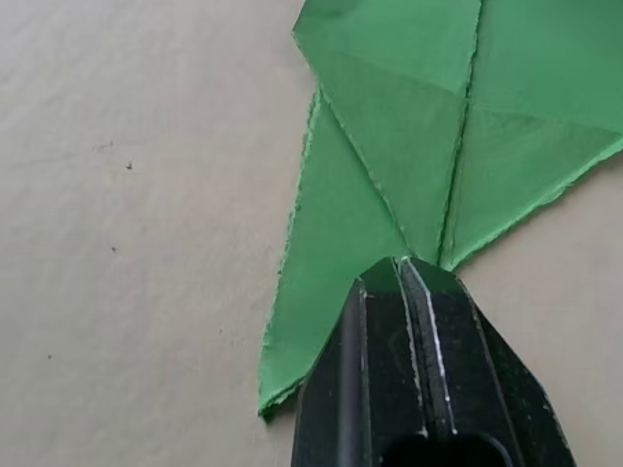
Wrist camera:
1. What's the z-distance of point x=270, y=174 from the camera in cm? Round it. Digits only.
11
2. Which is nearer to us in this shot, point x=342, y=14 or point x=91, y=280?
point x=91, y=280
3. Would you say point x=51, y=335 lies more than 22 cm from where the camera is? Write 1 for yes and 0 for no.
0
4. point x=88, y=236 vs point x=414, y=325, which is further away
point x=88, y=236
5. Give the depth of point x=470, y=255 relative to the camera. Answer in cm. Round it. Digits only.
10
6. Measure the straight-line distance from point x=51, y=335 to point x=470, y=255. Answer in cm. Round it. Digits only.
8
